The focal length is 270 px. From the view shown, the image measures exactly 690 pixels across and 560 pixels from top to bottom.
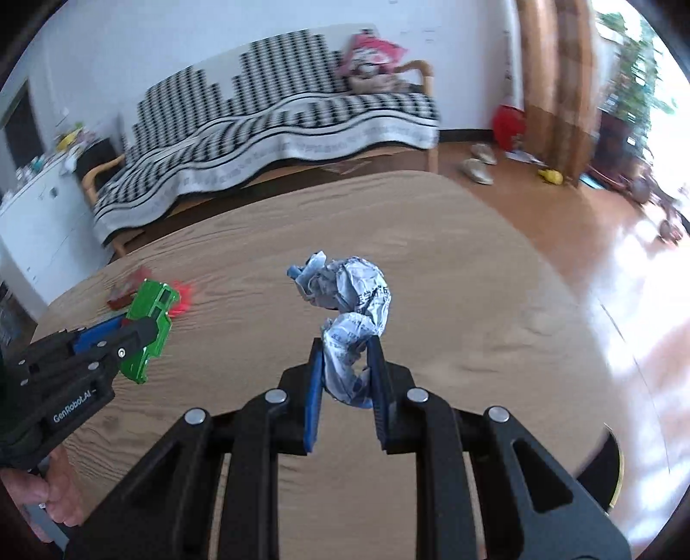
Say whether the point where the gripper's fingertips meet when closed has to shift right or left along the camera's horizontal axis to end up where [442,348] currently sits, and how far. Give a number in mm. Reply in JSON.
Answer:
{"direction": "right", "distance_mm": 85}

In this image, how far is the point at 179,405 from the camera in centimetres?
21.0

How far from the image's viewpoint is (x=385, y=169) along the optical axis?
4.752 feet

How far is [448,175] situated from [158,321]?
1515mm

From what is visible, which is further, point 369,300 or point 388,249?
point 388,249

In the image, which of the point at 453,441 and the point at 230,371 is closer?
the point at 453,441

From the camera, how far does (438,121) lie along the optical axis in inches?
34.89

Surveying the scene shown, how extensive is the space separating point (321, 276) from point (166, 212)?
42.69 inches

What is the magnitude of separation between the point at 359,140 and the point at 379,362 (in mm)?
972

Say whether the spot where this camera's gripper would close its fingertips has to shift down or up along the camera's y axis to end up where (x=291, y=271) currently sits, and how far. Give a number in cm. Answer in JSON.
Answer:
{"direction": "up", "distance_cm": 4.3}

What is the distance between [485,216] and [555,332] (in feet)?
0.661

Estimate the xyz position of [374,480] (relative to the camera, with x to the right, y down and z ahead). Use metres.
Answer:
(0.021, 0.146, 0.155)

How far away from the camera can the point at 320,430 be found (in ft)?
0.616

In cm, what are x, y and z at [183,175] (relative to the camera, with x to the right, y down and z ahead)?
(-62.4, -41.3, 81.5)

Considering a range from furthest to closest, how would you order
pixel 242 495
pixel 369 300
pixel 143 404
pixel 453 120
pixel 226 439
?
pixel 453 120 → pixel 143 404 → pixel 369 300 → pixel 226 439 → pixel 242 495

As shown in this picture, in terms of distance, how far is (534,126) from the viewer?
1288 millimetres

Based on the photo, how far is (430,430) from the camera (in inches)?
2.41

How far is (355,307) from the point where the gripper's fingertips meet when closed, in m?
0.024

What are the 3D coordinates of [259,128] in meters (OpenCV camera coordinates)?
(-0.323, -0.577, 0.833)

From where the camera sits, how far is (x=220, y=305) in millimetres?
295

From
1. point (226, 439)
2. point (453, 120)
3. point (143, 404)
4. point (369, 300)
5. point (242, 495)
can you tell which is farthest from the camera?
point (453, 120)

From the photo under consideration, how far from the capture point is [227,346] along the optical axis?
0.254 metres

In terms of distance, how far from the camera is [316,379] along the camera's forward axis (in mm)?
89

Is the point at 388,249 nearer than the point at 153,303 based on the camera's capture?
No

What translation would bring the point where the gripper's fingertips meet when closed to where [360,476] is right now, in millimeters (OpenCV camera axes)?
(10, 108, 29)

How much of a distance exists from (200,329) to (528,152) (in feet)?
7.251

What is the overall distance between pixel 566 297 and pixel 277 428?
12.49 inches
